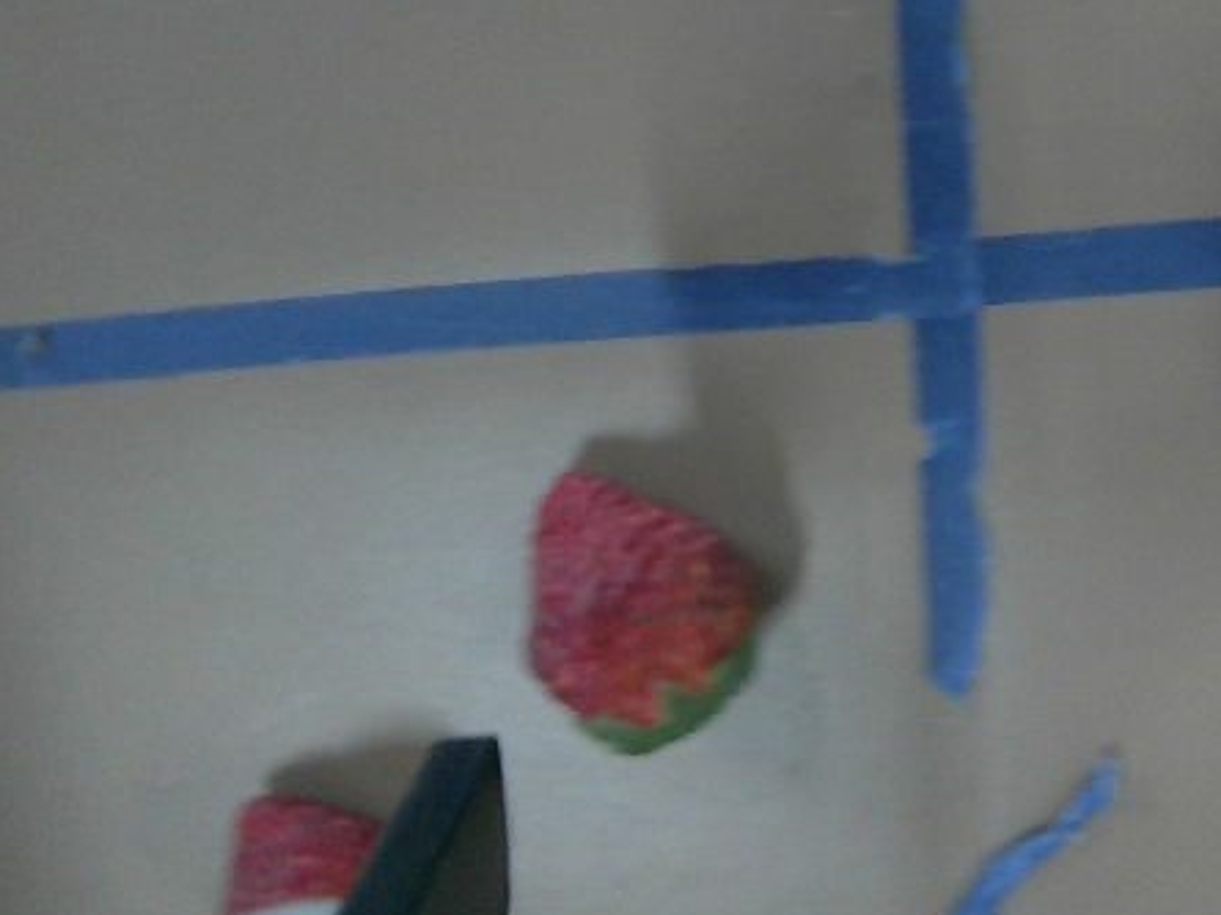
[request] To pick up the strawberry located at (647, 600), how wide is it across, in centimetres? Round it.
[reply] 3 centimetres
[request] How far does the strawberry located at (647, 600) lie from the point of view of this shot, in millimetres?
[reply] 180 millimetres
